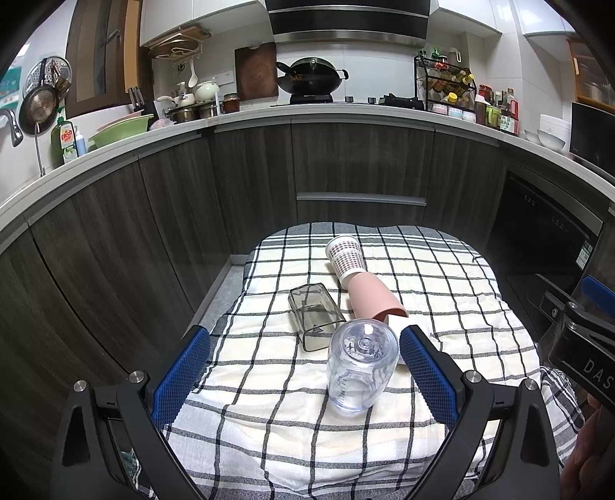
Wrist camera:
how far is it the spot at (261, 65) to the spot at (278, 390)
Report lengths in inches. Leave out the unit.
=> 64.2
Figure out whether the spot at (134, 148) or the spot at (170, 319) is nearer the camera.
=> spot at (134, 148)
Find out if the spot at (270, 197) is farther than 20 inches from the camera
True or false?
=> true
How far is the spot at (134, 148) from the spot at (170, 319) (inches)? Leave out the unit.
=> 23.4
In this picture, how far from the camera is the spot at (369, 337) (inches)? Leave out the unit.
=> 8.3
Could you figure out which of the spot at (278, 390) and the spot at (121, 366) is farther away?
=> spot at (121, 366)
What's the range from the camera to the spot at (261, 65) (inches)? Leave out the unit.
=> 42.6
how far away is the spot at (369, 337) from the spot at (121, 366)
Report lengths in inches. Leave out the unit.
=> 27.0
